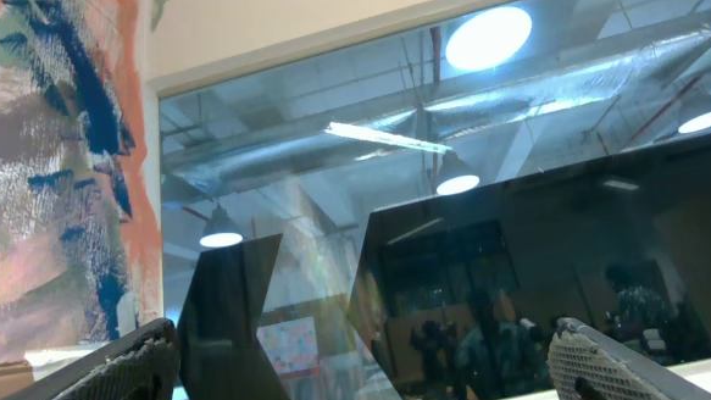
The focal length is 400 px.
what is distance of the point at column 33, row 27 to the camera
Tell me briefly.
Somewhere near 0.772m.
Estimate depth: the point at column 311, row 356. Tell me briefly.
Maybe 0.833m.
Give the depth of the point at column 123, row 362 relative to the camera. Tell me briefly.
About 0.079m from the camera.
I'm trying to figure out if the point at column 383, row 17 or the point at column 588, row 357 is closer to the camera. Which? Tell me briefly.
The point at column 588, row 357 is in front.
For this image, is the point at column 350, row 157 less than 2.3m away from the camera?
yes
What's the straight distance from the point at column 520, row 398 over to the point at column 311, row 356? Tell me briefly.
Close to 0.417m.
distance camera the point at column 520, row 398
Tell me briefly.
Roughly 0.742m.
